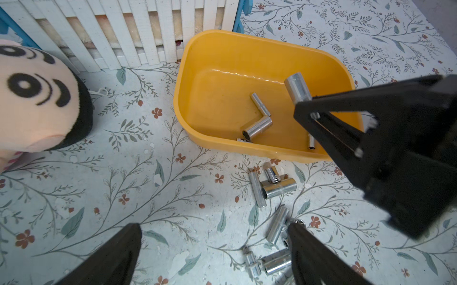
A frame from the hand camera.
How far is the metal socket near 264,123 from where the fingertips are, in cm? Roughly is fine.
around 19 cm

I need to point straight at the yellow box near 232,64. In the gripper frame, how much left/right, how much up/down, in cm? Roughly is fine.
right by 2 cm, up by 7 cm

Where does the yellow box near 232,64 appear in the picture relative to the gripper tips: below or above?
above

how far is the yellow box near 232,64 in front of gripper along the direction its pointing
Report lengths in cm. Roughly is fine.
around 24 cm

